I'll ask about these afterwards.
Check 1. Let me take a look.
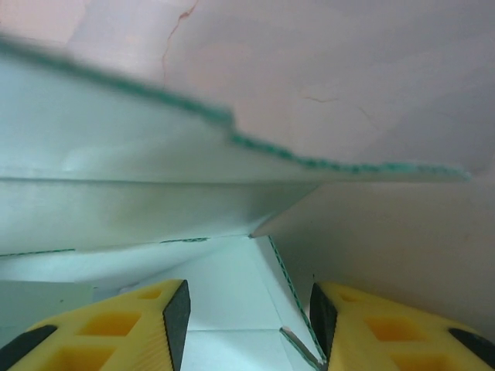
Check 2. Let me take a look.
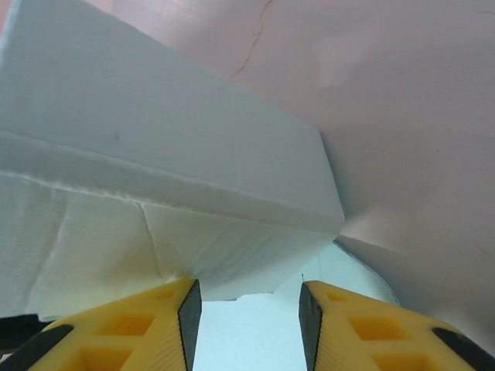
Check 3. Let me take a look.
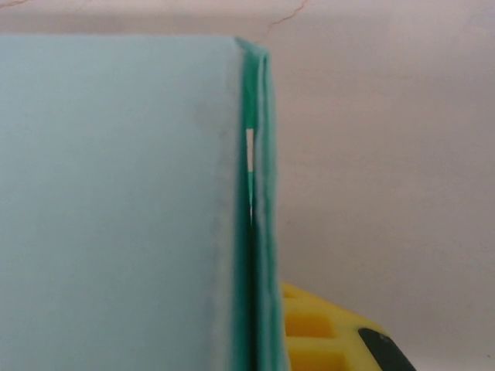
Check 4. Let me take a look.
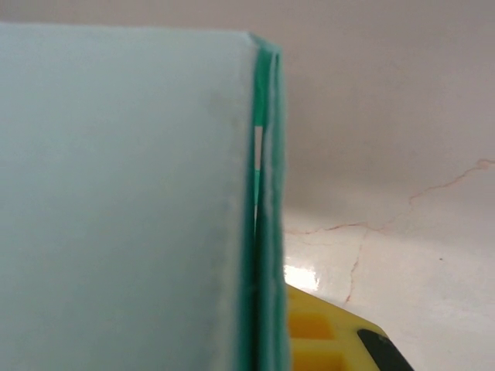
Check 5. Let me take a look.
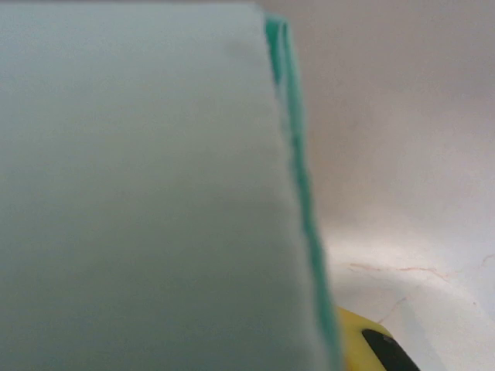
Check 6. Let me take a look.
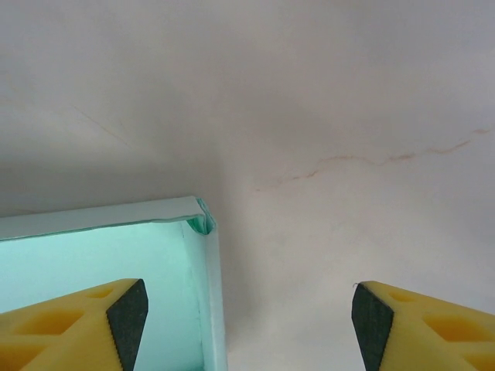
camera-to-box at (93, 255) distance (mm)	138
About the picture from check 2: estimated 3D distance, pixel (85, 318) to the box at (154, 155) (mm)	39
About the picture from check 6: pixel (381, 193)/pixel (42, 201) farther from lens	pixel (381, 193)
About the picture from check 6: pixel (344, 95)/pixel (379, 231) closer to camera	pixel (344, 95)
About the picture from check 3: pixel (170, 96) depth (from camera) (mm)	148
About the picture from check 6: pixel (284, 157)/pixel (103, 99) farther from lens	pixel (284, 157)
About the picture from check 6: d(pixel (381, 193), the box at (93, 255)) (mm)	158
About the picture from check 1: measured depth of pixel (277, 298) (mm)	109
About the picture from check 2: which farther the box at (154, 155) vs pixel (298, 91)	pixel (298, 91)
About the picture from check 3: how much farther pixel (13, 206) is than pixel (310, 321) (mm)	67
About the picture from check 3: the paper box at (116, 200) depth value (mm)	134
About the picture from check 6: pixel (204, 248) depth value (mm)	147
